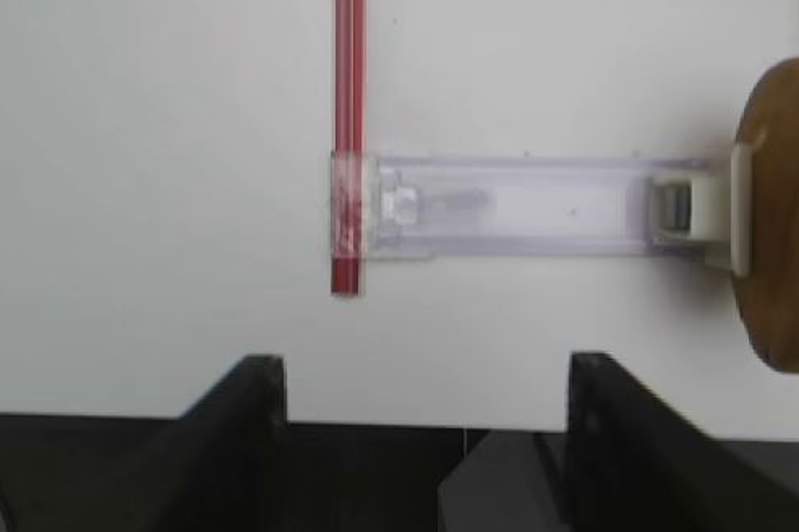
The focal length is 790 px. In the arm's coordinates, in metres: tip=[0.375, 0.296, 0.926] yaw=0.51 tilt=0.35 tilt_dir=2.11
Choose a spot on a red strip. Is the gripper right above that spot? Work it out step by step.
Red strip: pixel (349, 114)
Going straight down, the gripper lands at: (426, 293)
Gap right in the picture ≈ -0.027 m
Gap up in the picture ≈ 0.064 m
Picture right, in the arm's axes = (cos(yaw), sin(yaw)) = (cos(0.51), sin(0.51)) = (0.873, 0.488)
Picture up, in the arm's axes = (-sin(yaw), cos(yaw)) = (-0.488, 0.873)
Move = gap right · picture right + gap up · picture up = -0.027 · (0.873, 0.488) + 0.064 · (-0.488, 0.873) = (-0.055, 0.043) m
Target = tip + move = (0.375, 0.296) + (-0.055, 0.043) = (0.320, 0.339) m
Length of the move = √((-0.055)² + 0.043²) = 0.070 m
Lined up (within 0.02 m)? 0.070 ≥ 0.02, so no
